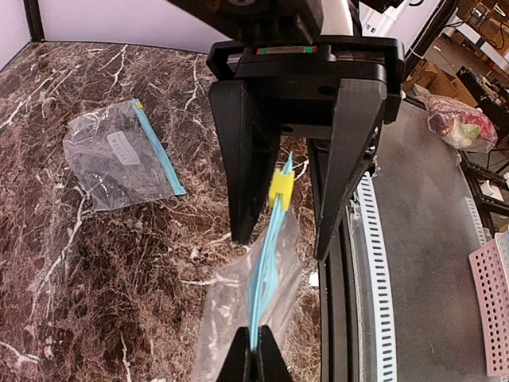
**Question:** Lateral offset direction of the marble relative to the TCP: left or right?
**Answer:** Left

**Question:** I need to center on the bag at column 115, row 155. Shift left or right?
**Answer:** Left

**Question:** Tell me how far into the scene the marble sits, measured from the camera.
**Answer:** 26.6 cm

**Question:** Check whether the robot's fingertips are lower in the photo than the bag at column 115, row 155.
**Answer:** Yes

